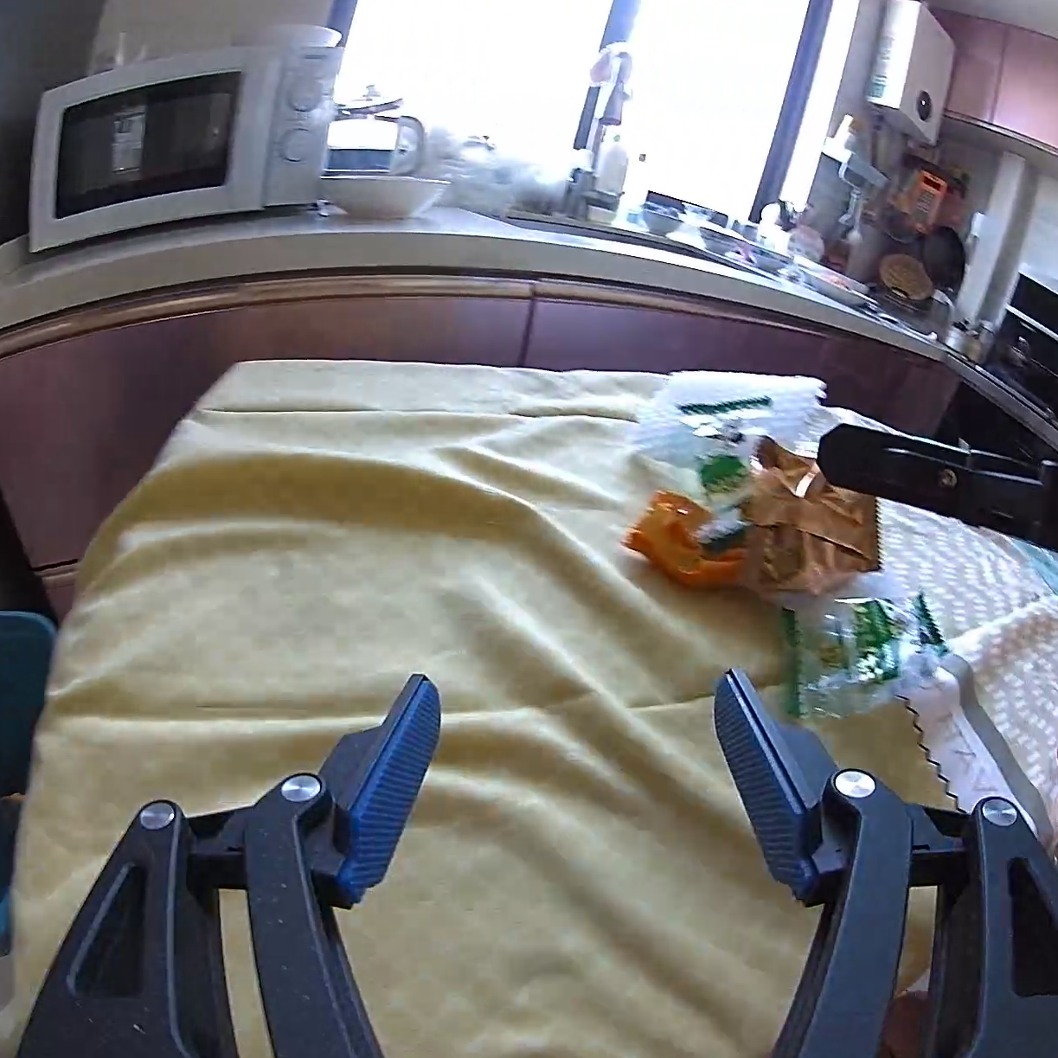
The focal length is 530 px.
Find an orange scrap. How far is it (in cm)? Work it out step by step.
Location: (678, 545)
Opposite edges: (643, 511), (739, 585)
Apparent size = sqrt((739 - 643)^2 + (585 - 511)^2) = 121 px
Actual size: about 5.9 cm
Distance = focal length * actual size / apparent size = 530 * 5.9 / 121 = 25.8 cm
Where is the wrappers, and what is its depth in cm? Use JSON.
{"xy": [752, 523], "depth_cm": 23.8}
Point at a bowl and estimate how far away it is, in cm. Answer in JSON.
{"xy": [384, 195], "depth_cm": 54.8}
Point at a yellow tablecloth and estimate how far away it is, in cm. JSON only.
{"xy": [362, 575], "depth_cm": 21.2}
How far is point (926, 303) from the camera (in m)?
1.514
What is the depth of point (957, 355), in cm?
125.6
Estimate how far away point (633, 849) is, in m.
0.147
